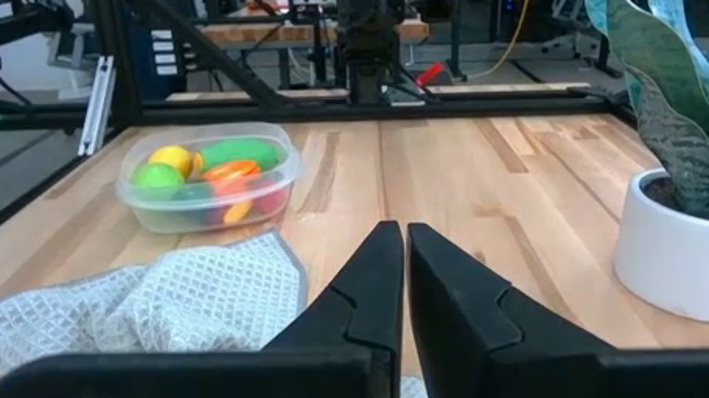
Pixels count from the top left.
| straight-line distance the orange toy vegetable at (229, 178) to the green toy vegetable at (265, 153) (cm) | 7.7 |
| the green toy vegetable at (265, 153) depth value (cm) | 52.7 |
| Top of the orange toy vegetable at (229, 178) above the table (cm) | 5.3 |
